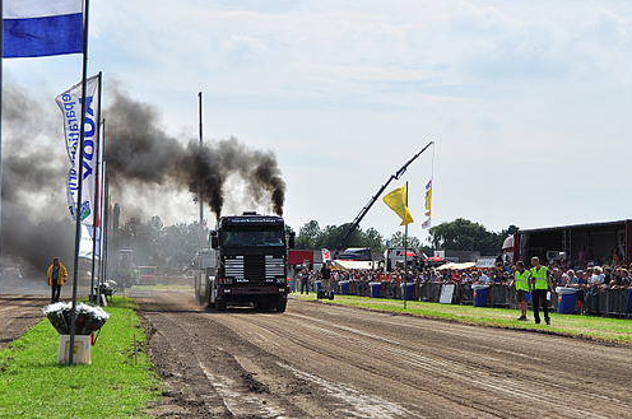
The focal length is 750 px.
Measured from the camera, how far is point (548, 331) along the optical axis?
19.0 m

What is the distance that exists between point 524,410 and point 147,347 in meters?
8.63

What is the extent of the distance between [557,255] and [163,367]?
90.0 feet

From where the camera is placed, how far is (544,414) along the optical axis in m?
8.27

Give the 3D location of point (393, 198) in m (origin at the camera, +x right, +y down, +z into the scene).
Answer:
(3.30, -0.49, 31.93)

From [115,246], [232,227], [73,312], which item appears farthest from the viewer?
[115,246]

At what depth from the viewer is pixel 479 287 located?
3207cm

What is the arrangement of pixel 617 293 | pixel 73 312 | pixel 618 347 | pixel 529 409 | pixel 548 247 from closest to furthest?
pixel 529 409
pixel 73 312
pixel 618 347
pixel 617 293
pixel 548 247

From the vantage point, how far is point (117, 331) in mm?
17653

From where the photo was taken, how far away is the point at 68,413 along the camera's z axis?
784cm

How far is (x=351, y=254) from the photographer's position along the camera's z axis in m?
78.0

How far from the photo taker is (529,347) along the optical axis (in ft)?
50.5

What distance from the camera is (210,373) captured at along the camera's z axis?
11.4m

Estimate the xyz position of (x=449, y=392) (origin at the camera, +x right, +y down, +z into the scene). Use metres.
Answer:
(1.73, 2.38, 9.72)

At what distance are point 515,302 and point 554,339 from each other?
1251 centimetres

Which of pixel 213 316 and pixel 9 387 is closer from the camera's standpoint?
pixel 9 387

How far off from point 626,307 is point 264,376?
53.6 feet

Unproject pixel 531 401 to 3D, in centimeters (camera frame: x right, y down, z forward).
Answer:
(262, 233, 907)

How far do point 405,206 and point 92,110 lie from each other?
679 inches

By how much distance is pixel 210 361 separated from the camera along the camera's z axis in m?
13.0

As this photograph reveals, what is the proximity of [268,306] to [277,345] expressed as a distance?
56.9ft

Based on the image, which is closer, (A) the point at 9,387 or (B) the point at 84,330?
(A) the point at 9,387

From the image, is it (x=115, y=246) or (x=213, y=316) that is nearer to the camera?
(x=213, y=316)
